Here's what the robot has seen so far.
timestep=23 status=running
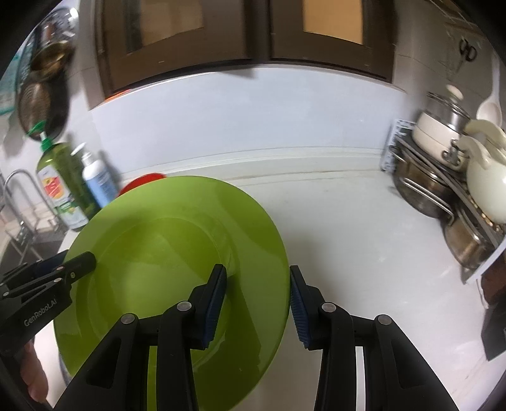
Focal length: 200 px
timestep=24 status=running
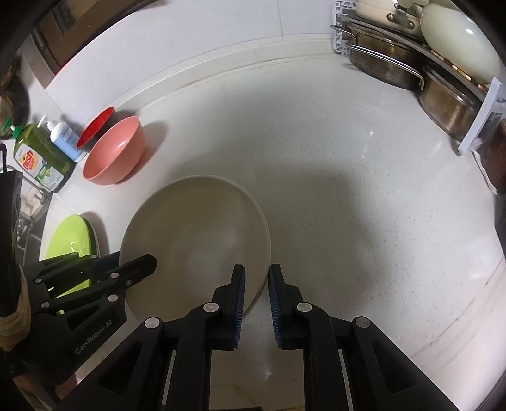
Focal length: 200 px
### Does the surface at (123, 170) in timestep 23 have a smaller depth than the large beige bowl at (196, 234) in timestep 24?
No.

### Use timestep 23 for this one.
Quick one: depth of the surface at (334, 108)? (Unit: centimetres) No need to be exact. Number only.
32

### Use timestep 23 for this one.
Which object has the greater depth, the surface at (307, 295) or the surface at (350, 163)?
surface at (350, 163)

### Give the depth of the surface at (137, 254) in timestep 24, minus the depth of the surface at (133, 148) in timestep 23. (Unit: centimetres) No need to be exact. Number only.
-19

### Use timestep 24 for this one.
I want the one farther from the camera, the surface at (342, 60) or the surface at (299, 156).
surface at (342, 60)

